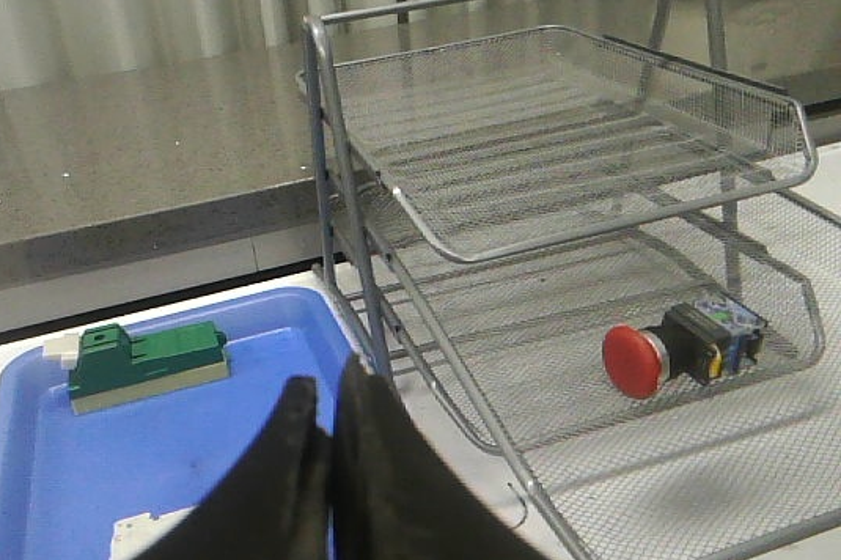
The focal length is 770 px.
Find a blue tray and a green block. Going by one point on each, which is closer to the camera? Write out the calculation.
Blue tray: at (41, 510), depth ≈ 50.4 cm
Green block: at (151, 361), depth ≈ 58.8 cm
Compare the depths: 50.4 < 58.8
Answer: blue tray
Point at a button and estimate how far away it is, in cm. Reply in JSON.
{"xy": [683, 348], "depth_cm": 39.1}
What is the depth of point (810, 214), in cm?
48.5
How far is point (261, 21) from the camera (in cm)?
129.9
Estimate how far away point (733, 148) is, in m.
0.485
